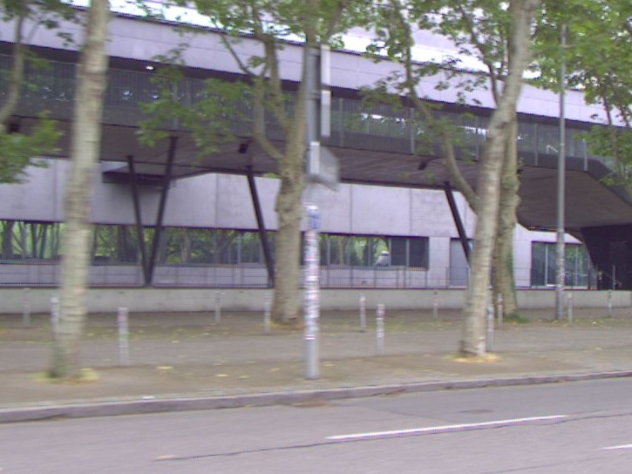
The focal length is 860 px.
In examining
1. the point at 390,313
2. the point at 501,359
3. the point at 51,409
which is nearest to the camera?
the point at 51,409

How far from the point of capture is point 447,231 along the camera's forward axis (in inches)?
1873

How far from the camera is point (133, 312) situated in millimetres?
23010

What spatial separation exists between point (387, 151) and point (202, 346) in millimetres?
18460

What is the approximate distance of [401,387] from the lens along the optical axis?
11810 millimetres

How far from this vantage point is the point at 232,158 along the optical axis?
1354 inches

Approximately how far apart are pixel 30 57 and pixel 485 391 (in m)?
13.8

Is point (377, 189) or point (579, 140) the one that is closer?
point (579, 140)

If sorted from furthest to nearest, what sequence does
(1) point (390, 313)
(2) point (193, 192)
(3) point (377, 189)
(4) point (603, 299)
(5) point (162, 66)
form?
(3) point (377, 189)
(2) point (193, 192)
(4) point (603, 299)
(1) point (390, 313)
(5) point (162, 66)

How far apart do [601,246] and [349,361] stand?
31.8 m

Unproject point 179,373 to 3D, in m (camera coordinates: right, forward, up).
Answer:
(-1.93, 12.00, -1.84)

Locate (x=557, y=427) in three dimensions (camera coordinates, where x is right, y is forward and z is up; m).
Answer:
(2.32, 8.24, -1.76)

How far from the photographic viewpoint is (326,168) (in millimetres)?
13374

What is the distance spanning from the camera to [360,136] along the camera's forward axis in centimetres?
2999

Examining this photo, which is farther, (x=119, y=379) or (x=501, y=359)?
(x=501, y=359)

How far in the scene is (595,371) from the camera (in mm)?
14090

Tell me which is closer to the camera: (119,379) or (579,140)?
(119,379)

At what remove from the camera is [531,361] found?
14.5 meters

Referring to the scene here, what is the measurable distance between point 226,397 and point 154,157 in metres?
24.1

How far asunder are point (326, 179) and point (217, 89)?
10.1m

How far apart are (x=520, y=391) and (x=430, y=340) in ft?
20.8

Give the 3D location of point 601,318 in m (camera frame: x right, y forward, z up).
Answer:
(8.29, 25.06, -2.29)

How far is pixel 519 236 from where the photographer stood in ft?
165
